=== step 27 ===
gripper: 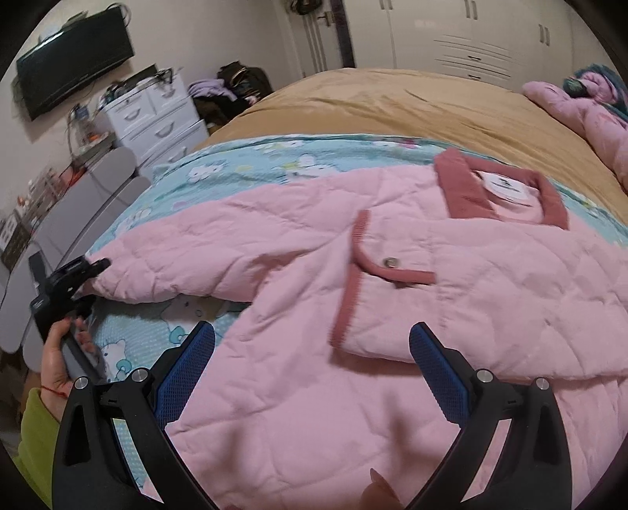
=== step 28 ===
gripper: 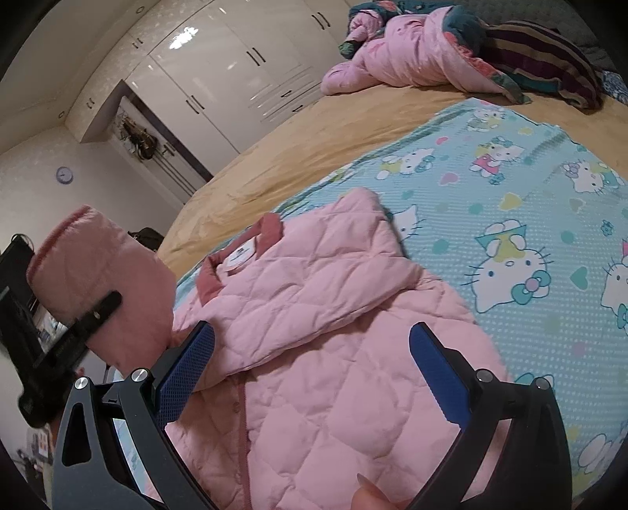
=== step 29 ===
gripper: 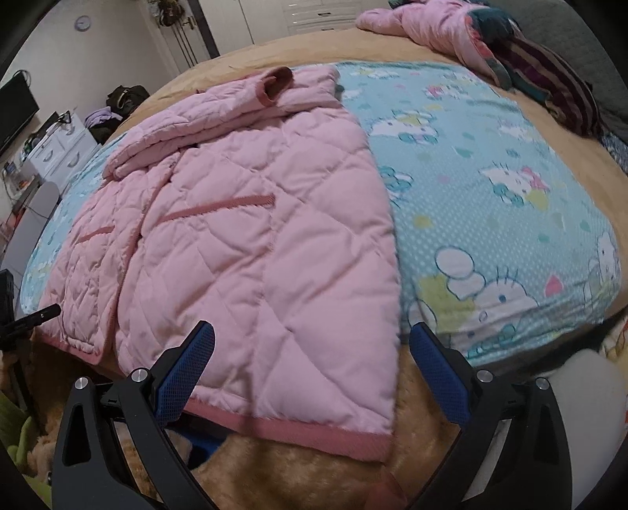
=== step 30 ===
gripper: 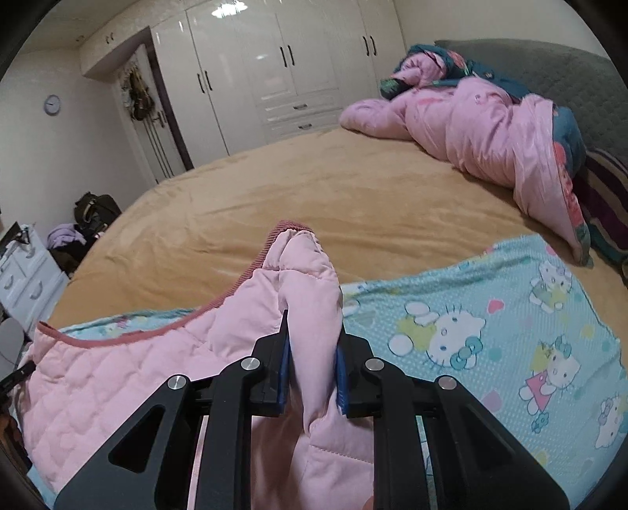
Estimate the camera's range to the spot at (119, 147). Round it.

2.02 m

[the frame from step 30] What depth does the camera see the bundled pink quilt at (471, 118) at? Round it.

0.42 m

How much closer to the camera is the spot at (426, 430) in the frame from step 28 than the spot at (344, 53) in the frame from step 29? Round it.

0.46 m

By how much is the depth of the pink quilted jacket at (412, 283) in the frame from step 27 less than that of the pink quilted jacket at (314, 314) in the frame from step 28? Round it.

0.07 m

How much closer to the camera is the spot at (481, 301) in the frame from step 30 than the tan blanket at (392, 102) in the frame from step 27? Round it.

0.32 m

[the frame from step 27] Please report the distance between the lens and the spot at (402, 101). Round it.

0.60 m

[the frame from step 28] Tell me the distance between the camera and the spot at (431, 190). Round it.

0.33 m

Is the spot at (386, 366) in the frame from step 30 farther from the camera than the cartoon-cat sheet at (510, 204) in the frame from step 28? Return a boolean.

false

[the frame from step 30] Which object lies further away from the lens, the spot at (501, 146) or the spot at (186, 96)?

the spot at (186, 96)

